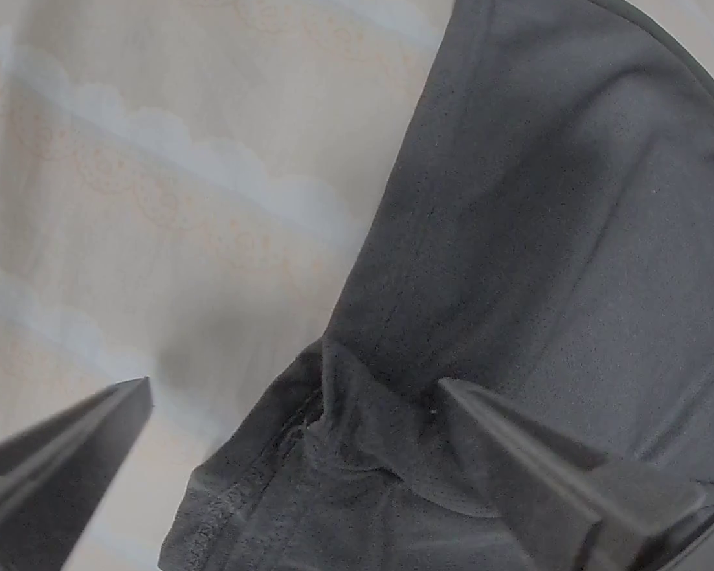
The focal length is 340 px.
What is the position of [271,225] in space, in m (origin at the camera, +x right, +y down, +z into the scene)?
(-0.026, -0.018, 0.100)

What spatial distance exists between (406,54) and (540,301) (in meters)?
0.094

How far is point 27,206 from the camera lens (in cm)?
8.0

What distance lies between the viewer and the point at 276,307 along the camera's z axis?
103 mm

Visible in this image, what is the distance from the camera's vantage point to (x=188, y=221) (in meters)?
0.096

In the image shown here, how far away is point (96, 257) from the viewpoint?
0.091m

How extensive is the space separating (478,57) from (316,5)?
0.061 meters

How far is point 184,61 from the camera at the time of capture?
0.088 meters

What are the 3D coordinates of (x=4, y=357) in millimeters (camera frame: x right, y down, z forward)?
(-126, 34, 83)

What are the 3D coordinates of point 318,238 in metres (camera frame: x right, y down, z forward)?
(-0.012, -0.014, 0.102)

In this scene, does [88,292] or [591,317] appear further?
[591,317]

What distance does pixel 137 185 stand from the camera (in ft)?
0.299

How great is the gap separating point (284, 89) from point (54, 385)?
13.5cm

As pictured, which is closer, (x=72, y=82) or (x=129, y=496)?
(x=72, y=82)

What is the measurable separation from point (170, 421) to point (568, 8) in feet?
0.704

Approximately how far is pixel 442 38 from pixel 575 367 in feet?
0.413

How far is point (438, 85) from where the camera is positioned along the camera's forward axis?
0.100 meters

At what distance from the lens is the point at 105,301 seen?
9.4 cm

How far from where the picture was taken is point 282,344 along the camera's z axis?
0.342 feet

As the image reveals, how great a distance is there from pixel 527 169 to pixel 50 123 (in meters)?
0.168
